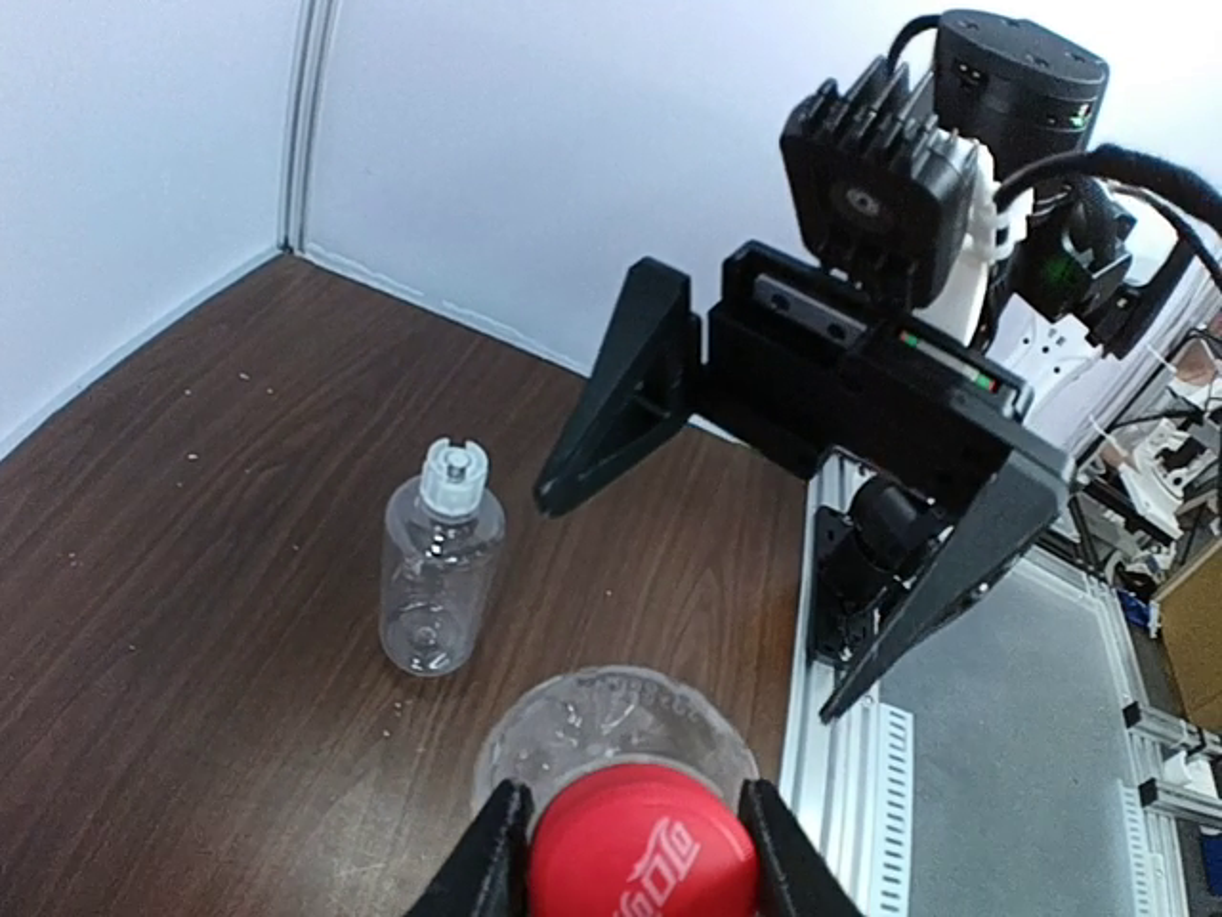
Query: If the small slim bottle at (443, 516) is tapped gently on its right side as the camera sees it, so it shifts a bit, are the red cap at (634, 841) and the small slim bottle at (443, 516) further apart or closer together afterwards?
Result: Further apart.
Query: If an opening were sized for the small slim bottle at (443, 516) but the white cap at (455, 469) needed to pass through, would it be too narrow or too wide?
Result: Too wide.
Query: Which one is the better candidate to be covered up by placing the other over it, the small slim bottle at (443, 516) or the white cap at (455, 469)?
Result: The white cap.
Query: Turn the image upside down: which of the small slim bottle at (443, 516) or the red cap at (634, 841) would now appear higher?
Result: The red cap.
